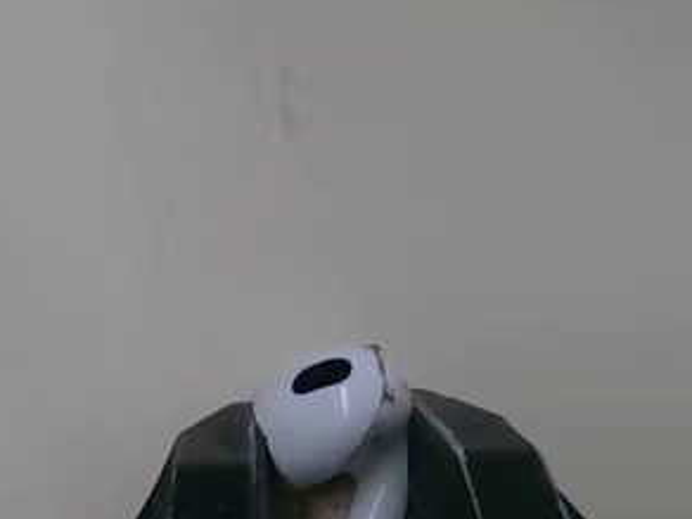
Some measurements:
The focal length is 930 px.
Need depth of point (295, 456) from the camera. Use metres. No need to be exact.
~0.09 m.
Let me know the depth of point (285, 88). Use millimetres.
~124 mm.
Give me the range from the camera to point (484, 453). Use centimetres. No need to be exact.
~8 cm.
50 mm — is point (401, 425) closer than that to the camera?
Nope.
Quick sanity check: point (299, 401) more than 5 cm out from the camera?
Yep.
